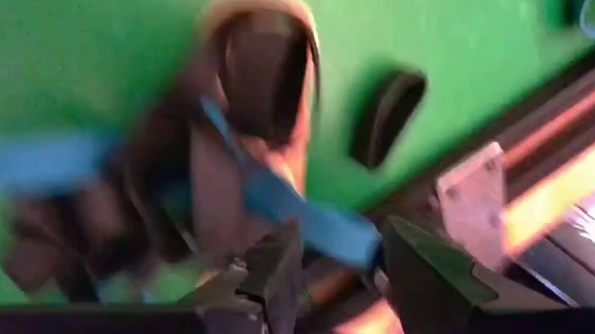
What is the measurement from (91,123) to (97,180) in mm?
27

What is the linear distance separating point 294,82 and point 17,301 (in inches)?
6.53

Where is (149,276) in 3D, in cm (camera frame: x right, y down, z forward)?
(-7.1, 5.3, 16.7)

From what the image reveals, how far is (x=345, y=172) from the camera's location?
204 millimetres

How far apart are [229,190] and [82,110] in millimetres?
67

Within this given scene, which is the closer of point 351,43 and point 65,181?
point 65,181

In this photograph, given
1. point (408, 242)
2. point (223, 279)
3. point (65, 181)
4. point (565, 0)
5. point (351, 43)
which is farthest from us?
point (565, 0)

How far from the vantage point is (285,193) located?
14.5 cm

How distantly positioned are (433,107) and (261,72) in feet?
0.399

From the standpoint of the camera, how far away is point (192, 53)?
14.6 centimetres

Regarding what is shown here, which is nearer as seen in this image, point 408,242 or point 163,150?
point 408,242

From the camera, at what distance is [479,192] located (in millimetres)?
229

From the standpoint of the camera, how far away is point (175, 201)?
0.471 ft

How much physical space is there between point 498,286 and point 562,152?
0.264 m

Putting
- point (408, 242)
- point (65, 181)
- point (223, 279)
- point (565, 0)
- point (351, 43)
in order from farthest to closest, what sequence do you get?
point (565, 0), point (351, 43), point (65, 181), point (408, 242), point (223, 279)

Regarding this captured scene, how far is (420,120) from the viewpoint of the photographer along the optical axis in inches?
8.14

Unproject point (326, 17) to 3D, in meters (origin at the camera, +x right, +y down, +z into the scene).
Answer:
(0.013, -0.068, 0.159)

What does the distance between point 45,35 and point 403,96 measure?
15.3 cm

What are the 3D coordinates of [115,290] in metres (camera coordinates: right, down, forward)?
(-0.085, 0.058, 0.164)

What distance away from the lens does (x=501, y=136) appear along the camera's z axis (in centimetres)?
22.3

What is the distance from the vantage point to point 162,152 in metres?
0.131

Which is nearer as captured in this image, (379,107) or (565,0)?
(379,107)

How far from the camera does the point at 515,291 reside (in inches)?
2.30
